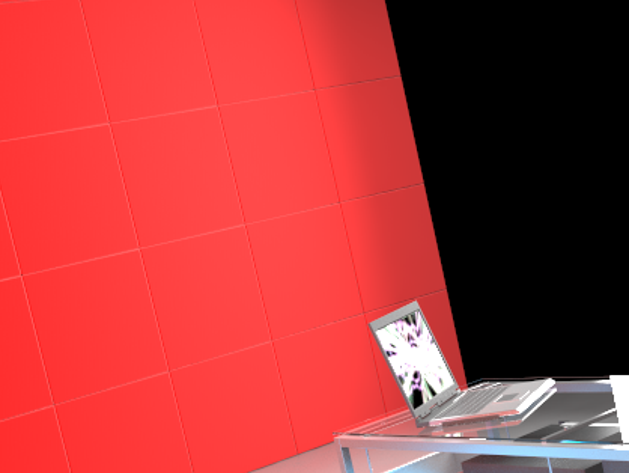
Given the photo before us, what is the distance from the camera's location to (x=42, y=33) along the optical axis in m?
5.19

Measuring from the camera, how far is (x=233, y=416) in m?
5.48

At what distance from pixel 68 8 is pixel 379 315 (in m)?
1.87

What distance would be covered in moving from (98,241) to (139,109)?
56 centimetres

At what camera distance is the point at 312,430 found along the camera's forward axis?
18.7 feet

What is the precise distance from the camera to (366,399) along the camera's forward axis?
587 cm

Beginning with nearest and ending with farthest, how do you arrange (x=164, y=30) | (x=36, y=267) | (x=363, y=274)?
(x=36, y=267) < (x=164, y=30) < (x=363, y=274)

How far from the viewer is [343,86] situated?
5966 millimetres

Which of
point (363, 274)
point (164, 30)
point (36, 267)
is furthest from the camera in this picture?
point (363, 274)

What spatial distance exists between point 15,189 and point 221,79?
1031 millimetres

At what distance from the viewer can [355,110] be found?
5991 mm

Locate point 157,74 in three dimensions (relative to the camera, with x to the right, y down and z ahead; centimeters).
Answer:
(-63, -64, 545)

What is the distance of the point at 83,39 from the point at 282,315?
54.3 inches

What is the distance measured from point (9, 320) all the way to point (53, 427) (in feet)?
1.42

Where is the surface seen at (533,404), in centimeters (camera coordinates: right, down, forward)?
(54, 42, 327)

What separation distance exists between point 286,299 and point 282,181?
0.50m

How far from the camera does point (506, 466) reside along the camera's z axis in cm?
321

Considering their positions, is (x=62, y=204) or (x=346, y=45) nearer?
(x=62, y=204)

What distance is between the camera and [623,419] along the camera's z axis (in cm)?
287

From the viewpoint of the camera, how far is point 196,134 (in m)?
5.52

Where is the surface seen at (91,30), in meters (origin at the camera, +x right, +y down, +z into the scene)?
(-0.86, -0.79, 5.30)

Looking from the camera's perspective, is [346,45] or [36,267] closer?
[36,267]
